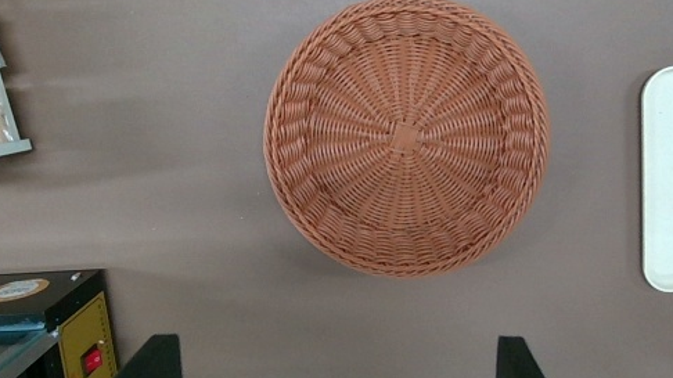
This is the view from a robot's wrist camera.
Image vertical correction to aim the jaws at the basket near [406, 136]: up
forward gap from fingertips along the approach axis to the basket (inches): 17.2
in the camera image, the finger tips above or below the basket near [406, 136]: below
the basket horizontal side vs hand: right
